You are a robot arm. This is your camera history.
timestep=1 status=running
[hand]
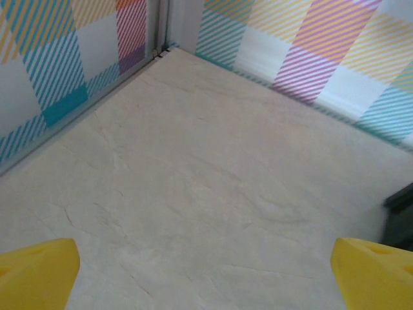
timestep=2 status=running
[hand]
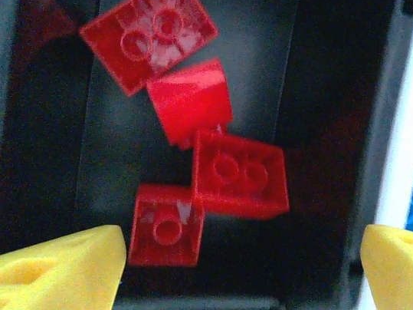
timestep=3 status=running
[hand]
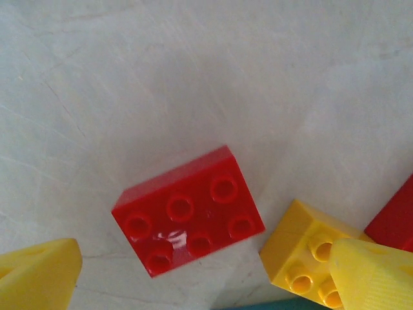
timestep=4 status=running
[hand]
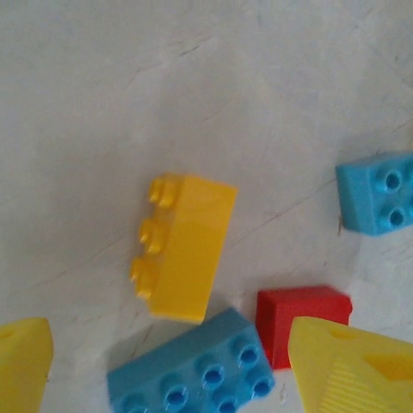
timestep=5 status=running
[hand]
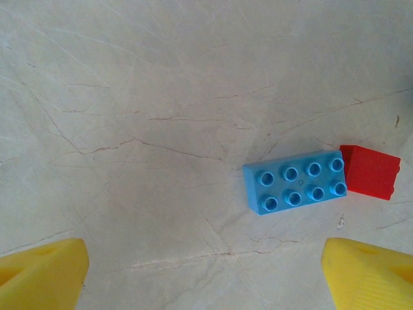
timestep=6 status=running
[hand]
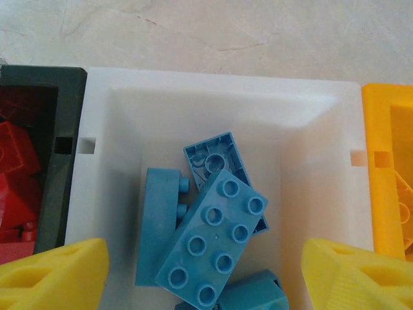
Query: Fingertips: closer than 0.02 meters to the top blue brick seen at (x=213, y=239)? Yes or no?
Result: No
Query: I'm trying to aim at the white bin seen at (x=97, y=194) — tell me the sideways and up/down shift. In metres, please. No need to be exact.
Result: 0.04 meters left, 0.01 meters up
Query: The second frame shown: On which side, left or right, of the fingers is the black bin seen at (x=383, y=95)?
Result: Right
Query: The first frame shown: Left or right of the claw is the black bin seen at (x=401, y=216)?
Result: Right
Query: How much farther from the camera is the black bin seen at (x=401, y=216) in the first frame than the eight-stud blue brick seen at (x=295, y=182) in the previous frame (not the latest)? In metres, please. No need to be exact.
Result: 0.13 meters
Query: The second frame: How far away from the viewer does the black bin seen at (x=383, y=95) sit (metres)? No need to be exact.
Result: 0.10 meters
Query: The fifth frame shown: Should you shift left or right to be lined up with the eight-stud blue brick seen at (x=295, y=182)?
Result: Right
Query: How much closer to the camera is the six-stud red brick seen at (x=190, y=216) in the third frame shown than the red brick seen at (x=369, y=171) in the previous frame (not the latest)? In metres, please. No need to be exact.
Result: 0.09 meters
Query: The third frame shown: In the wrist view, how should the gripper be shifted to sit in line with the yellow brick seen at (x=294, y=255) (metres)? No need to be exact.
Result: 0.03 meters right, 0.00 meters down
